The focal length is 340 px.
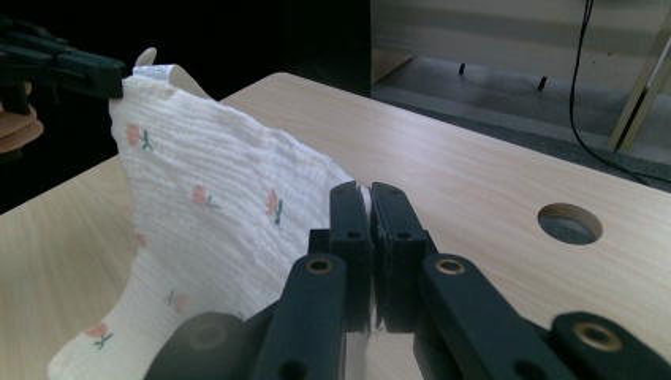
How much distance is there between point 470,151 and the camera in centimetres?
39.3

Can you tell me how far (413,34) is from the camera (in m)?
1.519

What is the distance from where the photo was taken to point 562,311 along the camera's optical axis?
251 millimetres

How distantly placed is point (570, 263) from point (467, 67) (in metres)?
1.807

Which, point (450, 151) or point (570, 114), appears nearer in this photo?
point (450, 151)

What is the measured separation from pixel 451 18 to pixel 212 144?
1.440 m

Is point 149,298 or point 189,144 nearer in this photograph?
point 189,144

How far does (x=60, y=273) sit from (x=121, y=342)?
0.150 m

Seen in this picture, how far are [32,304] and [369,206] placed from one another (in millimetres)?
410

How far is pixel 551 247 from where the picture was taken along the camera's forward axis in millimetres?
285

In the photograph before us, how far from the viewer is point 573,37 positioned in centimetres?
112.3

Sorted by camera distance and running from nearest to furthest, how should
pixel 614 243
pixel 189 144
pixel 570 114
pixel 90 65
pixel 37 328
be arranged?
pixel 189 144 → pixel 90 65 → pixel 614 243 → pixel 37 328 → pixel 570 114

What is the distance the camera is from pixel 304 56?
3.830 feet

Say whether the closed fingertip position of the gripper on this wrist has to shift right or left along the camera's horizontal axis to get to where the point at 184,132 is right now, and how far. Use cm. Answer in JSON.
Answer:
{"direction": "left", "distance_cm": 10.3}

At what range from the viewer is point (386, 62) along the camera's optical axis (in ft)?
6.286

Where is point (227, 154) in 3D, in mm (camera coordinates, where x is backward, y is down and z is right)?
(-201, -21, -63)

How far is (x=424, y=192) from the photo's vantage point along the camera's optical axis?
358 mm

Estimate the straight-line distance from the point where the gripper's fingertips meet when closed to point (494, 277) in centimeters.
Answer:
21.0

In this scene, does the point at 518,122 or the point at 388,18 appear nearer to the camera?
the point at 518,122

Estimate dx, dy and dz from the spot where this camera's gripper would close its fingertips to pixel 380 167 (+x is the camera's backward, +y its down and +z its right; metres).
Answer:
(-0.289, -0.036, 0.045)

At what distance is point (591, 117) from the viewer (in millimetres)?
1350

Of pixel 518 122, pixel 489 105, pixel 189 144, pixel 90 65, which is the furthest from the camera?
pixel 489 105

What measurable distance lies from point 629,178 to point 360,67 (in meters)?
0.999

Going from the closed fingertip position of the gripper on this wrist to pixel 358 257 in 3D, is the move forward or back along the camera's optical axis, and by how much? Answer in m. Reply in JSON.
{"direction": "back", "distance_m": 0.035}

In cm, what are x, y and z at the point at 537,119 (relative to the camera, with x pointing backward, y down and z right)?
(-140.9, -29.5, 83.9)

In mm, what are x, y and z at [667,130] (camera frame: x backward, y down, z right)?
(-1226, -216, 1195)

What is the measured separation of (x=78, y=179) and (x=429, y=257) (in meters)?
0.590
